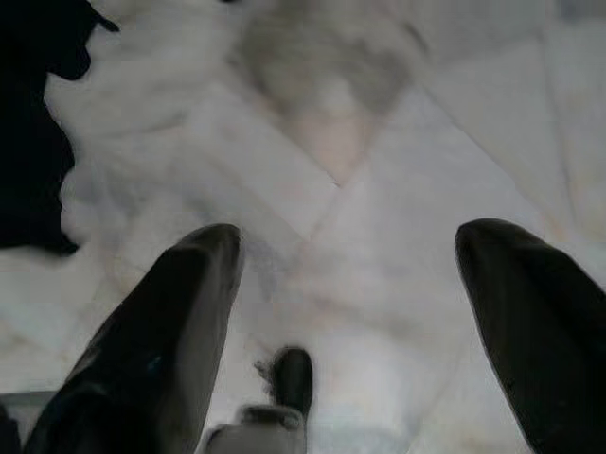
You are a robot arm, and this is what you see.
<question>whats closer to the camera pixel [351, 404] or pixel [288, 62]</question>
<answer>pixel [351, 404]</answer>
